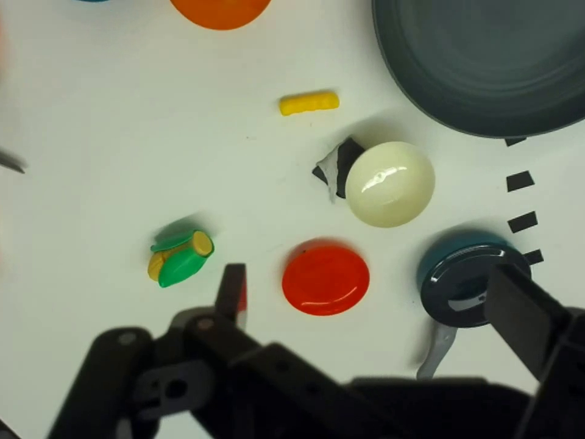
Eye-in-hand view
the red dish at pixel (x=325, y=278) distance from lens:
505 millimeters.
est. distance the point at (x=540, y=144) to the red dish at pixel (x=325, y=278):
253 millimeters.
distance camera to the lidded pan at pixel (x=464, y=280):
478 millimeters.
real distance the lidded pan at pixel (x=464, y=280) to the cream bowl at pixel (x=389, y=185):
143 millimeters.
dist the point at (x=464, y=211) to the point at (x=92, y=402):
449 millimeters.
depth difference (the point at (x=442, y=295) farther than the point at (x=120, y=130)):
72 millimeters.
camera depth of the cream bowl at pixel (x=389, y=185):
424 millimeters.
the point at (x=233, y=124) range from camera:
417 millimeters.
